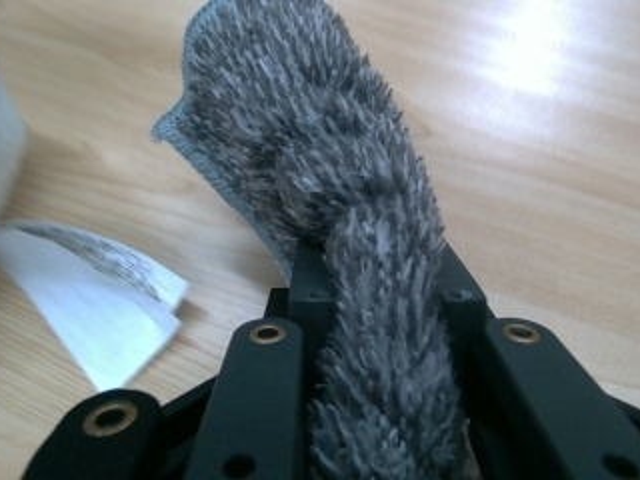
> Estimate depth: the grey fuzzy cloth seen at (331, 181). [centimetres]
Maybe 9 centimetres.
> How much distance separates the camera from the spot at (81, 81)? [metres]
About 0.20 metres.
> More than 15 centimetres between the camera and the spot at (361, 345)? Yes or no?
no
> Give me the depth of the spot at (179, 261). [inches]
About 6 inches.
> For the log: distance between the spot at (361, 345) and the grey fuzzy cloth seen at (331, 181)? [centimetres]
I get 3 centimetres.
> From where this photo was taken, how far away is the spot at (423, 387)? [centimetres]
I'd estimate 7 centimetres.
